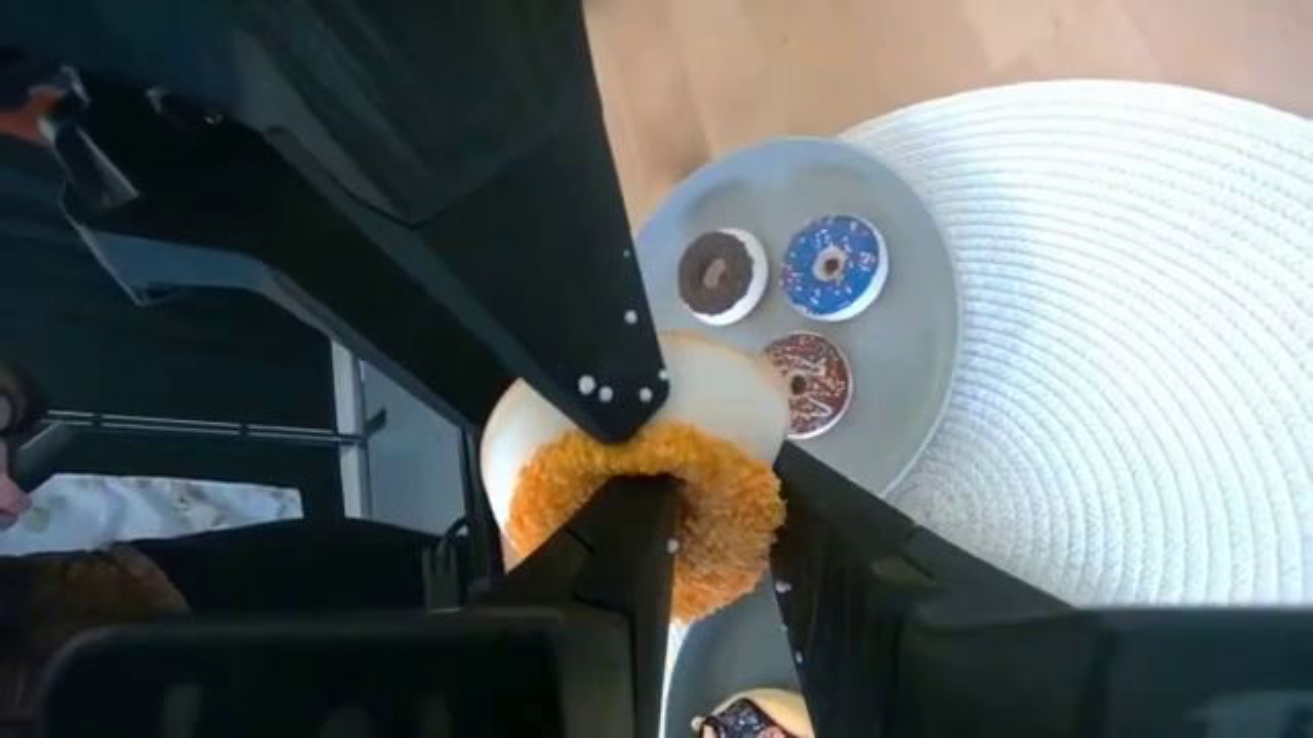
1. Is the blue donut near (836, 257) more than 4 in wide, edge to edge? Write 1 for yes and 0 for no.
0
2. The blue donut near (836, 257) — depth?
304 mm
